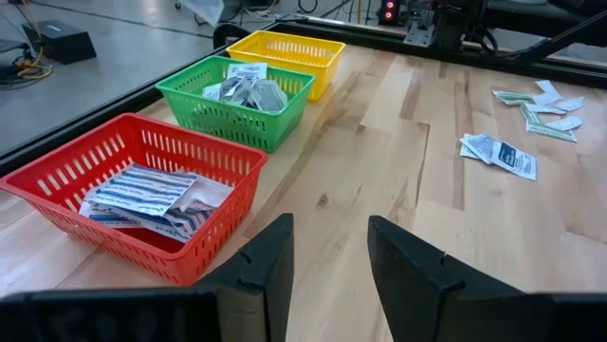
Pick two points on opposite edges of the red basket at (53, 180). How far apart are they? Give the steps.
Physical size ≈ 15.2 cm
Edge pixels: (63, 146), (236, 225)
Size in the image = √((236 − 63)² + (225 − 146)²) = 190 px
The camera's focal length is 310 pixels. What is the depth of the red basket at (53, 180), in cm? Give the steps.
Depth = focal length × physical size / size in the image = 310 × 15.2 / 190 = 24.8 cm
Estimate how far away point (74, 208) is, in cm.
24.9
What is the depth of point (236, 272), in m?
0.07
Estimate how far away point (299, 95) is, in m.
0.34
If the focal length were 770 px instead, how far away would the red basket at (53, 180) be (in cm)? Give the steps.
Depth = focal length × physical size / size in the image = 770 × 15.2 / 190 = 61.6 cm
